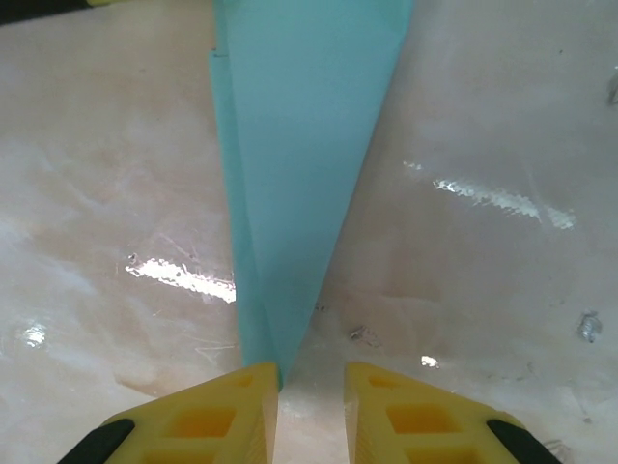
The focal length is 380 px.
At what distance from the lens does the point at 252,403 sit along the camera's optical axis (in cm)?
7.0

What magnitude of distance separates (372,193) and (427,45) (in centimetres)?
3.5

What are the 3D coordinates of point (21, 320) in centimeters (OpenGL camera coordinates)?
(-8.3, -2.4, -10.8)

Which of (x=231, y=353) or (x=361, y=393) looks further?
(x=231, y=353)

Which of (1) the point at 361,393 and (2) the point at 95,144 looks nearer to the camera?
(1) the point at 361,393

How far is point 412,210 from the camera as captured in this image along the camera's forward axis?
9.2 centimetres

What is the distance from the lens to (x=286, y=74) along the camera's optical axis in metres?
0.081

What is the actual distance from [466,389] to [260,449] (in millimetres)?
61

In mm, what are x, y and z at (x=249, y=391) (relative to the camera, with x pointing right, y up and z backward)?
(-12, -30, -74)

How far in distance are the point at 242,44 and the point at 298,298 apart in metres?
0.059

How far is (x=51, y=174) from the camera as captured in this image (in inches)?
3.84

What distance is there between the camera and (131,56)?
3.53 inches

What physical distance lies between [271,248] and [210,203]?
2.0cm

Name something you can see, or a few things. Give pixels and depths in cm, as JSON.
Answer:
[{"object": "paper", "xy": [299, 145], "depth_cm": 8.5}]

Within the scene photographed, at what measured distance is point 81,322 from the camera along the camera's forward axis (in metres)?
0.107

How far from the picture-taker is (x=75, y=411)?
114 millimetres

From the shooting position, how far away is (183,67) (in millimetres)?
89

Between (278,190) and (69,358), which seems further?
(69,358)
